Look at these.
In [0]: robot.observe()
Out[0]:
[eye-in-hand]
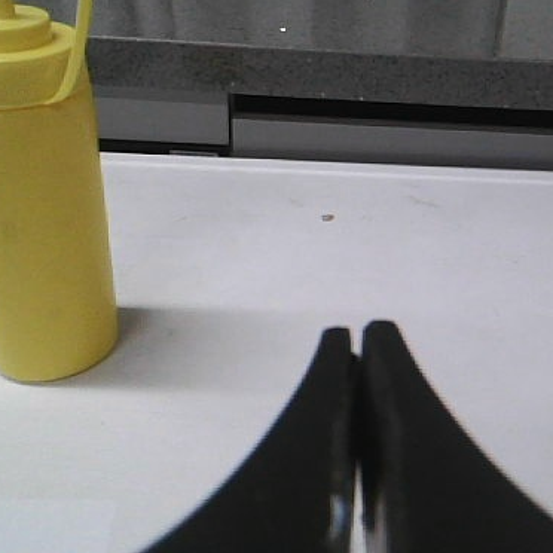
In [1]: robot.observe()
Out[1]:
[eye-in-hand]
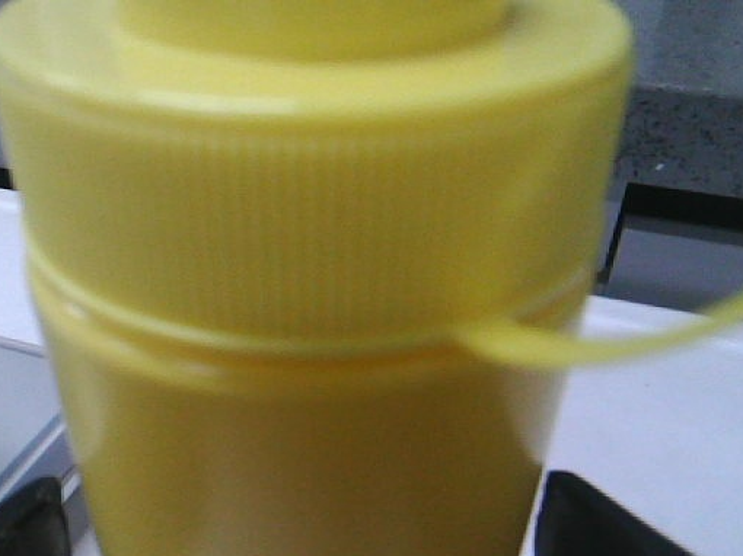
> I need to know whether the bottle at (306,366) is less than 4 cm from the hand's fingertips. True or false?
false
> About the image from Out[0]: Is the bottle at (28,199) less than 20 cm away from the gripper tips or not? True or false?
false
